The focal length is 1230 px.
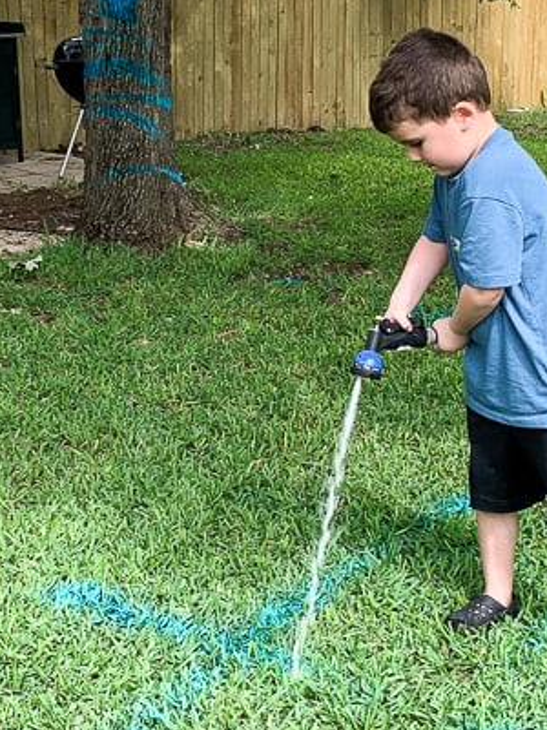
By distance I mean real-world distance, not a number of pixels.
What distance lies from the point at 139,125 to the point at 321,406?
2776 mm

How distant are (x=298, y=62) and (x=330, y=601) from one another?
366 inches

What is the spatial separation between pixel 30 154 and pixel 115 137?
3.79 m

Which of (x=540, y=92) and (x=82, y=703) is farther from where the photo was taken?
(x=540, y=92)

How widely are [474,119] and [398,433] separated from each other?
5.59 ft

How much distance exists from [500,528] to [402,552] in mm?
418

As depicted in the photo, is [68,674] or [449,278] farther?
[449,278]

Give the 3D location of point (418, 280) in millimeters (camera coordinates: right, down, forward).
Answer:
(313, -185, 2675)

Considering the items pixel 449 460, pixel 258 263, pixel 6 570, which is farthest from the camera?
pixel 258 263

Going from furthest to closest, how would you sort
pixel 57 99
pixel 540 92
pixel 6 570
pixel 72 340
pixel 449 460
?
pixel 540 92 → pixel 57 99 → pixel 72 340 → pixel 449 460 → pixel 6 570

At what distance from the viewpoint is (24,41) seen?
32.5ft

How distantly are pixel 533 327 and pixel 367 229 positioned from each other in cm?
454

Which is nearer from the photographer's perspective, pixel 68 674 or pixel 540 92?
pixel 68 674

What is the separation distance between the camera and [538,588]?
3.03 metres

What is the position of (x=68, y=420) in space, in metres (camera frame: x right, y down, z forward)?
(-0.68, 0.18, 4.09)

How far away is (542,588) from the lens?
3032mm

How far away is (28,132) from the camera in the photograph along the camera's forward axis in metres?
10.1

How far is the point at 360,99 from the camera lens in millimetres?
12080

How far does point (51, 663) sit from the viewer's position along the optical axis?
2.65 meters

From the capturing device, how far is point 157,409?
4.23 metres

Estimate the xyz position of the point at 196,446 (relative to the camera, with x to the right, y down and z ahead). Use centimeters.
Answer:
(-25, 25, 389)

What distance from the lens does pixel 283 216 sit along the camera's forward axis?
7413mm

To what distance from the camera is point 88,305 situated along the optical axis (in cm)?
549
